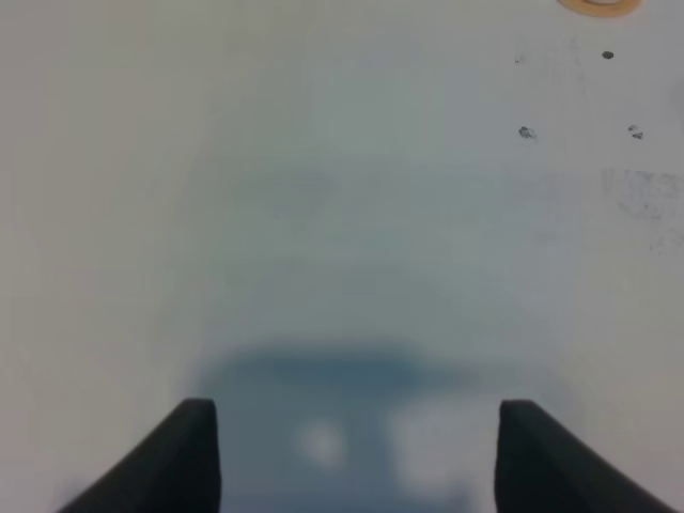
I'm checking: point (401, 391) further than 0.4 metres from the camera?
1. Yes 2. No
2.
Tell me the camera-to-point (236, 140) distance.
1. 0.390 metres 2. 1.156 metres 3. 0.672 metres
1.
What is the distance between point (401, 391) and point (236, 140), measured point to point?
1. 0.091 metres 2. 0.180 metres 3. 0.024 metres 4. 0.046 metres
2.
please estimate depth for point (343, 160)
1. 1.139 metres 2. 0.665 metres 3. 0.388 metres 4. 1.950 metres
3.
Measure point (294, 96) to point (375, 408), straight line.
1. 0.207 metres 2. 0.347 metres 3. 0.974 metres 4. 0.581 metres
1.
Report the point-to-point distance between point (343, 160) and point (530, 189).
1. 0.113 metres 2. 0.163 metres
1.
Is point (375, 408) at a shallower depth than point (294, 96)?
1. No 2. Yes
2.
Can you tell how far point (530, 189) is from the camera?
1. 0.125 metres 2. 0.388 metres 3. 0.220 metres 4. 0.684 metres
2.
